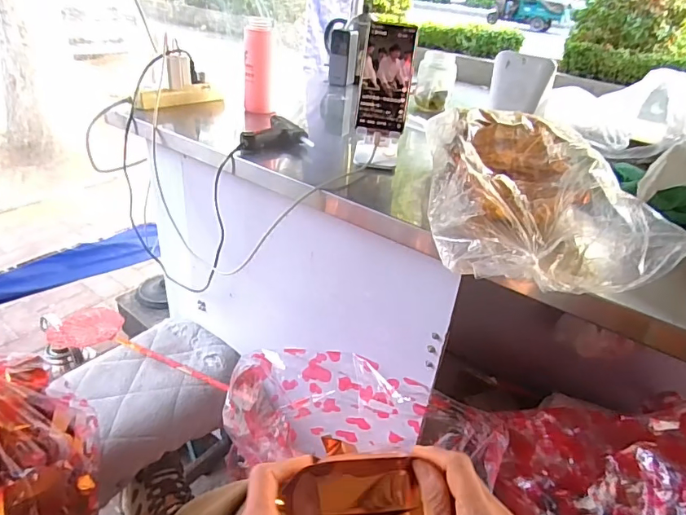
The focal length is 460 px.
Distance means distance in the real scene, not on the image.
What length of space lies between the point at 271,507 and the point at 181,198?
60.0cm

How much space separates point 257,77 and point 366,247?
403 mm

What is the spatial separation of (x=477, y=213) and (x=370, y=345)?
307mm

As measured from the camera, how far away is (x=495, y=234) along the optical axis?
0.422 metres

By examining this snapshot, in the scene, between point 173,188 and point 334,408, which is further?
point 173,188

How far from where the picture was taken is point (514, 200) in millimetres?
467

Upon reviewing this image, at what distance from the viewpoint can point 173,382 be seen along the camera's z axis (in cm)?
81.2

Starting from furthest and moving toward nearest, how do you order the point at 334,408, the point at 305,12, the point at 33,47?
the point at 33,47
the point at 305,12
the point at 334,408

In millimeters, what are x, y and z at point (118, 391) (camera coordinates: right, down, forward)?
(-380, 227, 783)

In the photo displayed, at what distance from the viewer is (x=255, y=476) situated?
12.93 inches

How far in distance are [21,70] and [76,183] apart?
0.569 m

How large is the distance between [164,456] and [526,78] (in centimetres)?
91.7

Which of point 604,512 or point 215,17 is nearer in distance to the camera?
point 604,512

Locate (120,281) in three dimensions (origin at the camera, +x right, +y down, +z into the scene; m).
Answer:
(-0.802, 0.087, 1.669)

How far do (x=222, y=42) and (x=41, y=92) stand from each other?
1.346m

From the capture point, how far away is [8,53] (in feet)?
6.848

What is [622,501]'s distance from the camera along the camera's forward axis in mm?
772

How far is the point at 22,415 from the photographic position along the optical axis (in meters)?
0.488

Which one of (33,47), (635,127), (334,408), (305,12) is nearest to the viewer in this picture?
(334,408)

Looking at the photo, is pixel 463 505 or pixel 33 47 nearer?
pixel 463 505

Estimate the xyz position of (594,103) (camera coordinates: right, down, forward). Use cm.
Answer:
(47.5, -29.0, 87.2)

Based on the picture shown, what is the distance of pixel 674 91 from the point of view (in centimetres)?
83.3

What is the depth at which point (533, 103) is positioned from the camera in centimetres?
82.2
